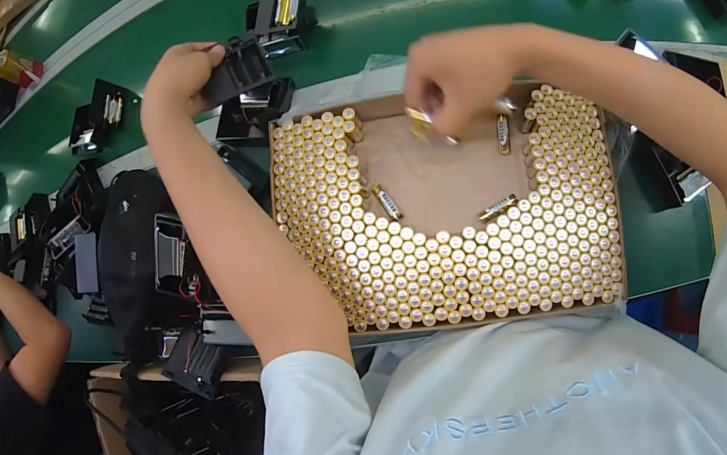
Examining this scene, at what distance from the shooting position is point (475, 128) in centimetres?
44.7

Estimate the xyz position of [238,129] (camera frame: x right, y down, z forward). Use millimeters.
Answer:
(-169, -132, 493)

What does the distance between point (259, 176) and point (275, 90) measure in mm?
112

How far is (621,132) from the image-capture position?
0.376 metres

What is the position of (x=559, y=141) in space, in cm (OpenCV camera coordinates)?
(20.8, -9.6, 37.4)

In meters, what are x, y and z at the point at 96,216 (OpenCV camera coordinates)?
(-0.447, -0.024, 0.537)

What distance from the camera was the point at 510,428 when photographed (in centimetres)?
22.2

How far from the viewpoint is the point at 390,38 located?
0.515 metres

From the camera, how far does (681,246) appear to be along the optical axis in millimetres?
369

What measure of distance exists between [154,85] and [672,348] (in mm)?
513

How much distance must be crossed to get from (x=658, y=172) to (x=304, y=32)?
49.6cm

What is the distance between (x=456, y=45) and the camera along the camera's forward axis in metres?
0.295

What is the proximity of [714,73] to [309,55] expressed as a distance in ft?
1.952

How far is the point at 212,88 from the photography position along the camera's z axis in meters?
0.420

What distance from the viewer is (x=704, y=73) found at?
0.345 m

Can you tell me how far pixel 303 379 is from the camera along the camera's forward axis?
0.270 meters
